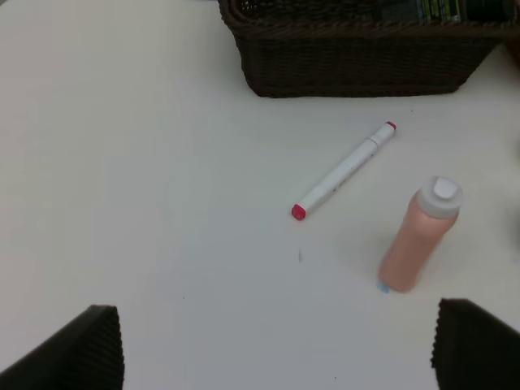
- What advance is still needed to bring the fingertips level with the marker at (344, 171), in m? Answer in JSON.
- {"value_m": 0.333}
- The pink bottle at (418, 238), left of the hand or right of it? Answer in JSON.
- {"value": "right"}
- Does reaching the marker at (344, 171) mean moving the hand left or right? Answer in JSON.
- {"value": "right"}
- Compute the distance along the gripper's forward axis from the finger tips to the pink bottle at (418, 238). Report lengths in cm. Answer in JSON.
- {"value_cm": 21.2}
